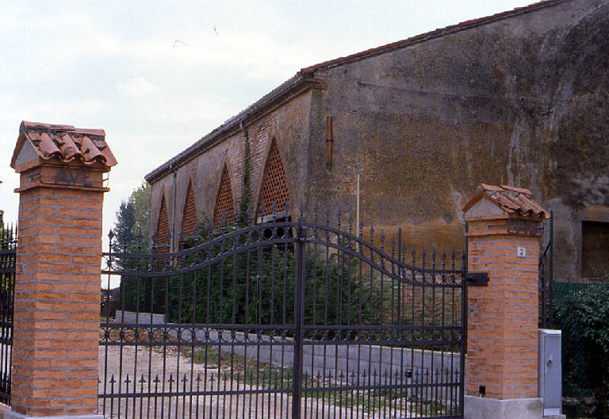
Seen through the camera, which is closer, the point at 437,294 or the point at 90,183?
the point at 90,183

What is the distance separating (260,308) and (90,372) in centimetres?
154

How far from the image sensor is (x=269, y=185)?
17.3 m

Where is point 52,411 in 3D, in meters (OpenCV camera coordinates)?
(-1.83, 1.47, 5.43)

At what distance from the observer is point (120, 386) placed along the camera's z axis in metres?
6.01

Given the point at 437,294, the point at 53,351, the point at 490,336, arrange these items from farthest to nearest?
the point at 437,294
the point at 490,336
the point at 53,351

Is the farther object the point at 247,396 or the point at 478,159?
the point at 478,159

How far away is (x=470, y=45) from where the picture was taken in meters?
15.9

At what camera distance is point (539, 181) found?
1647 centimetres

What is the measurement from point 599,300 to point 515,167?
7.07m

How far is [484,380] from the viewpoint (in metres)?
7.92

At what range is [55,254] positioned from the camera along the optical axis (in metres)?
5.52

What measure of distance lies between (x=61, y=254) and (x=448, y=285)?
4115 millimetres

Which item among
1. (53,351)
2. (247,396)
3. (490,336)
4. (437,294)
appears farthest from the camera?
(437,294)

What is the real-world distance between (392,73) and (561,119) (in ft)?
14.0

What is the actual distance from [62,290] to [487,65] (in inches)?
491

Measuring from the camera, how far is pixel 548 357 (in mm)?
8086

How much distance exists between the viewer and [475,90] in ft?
52.2

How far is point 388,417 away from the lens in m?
8.05

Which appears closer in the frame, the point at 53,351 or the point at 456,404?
the point at 53,351

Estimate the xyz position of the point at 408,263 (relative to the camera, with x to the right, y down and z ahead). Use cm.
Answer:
(209, 107, 1495)

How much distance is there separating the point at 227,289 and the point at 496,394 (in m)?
5.71

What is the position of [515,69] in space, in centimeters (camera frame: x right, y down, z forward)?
(461, -305, 1631)
